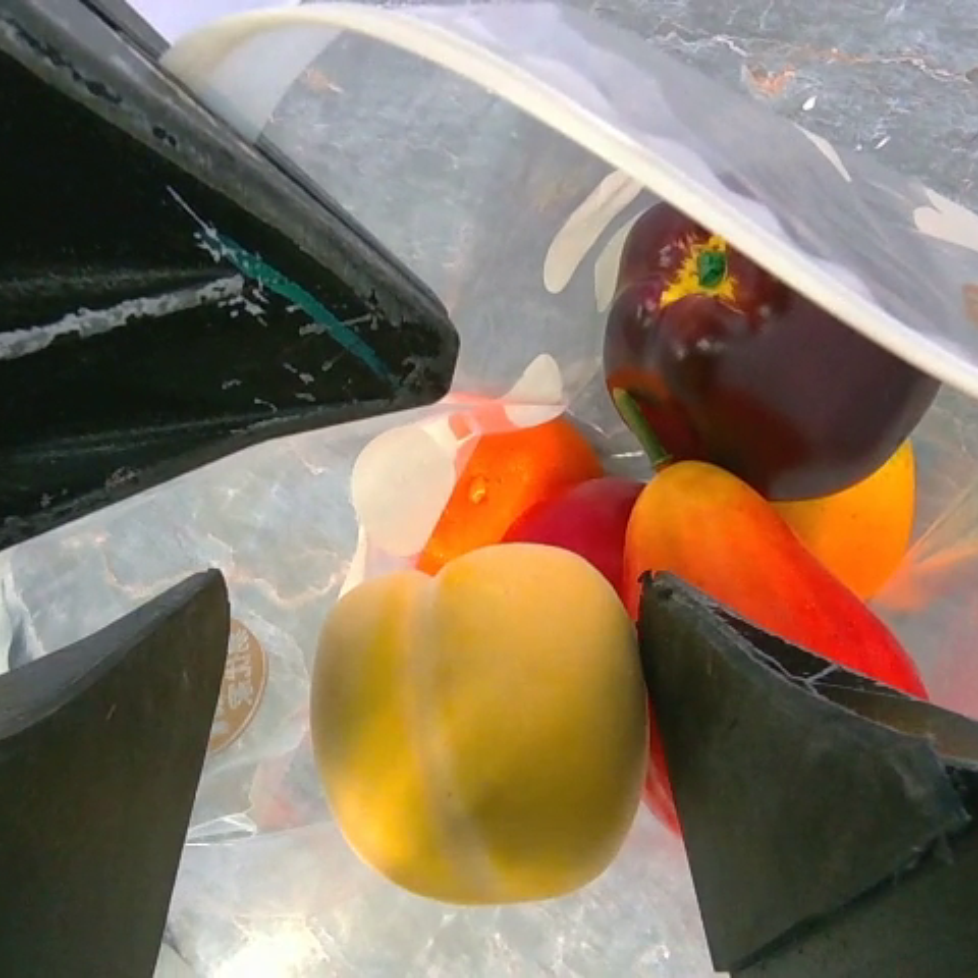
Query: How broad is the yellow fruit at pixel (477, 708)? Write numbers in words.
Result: two inches
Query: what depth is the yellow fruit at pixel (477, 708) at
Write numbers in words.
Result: five inches
